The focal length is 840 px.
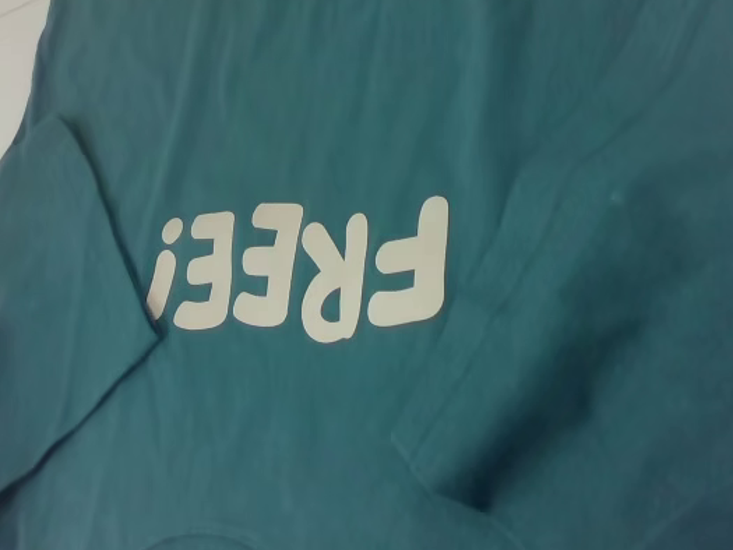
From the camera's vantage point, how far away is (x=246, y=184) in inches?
15.33

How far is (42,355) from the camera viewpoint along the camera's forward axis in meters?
0.46

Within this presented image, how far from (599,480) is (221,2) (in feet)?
1.03

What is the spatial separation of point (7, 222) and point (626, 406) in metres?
0.40

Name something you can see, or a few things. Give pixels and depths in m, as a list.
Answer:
- shirt (360,101): 0.357 m

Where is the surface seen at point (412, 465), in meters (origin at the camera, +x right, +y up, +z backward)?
(0.016, -0.065, -0.291)

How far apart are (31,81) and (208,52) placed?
17.5cm

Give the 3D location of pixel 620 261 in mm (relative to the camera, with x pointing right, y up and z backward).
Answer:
(78, 4, -262)

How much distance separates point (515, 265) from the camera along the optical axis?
28.4cm

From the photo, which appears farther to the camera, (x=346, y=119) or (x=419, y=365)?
(x=346, y=119)

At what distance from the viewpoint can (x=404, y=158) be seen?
332mm

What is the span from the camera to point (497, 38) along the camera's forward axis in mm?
318

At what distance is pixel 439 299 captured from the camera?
30.4cm

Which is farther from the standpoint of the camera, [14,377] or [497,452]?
[14,377]

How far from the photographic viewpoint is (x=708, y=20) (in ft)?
0.88

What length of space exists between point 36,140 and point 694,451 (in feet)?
1.41

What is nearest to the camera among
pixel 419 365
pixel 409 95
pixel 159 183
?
pixel 419 365

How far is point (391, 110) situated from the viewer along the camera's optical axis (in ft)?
1.13
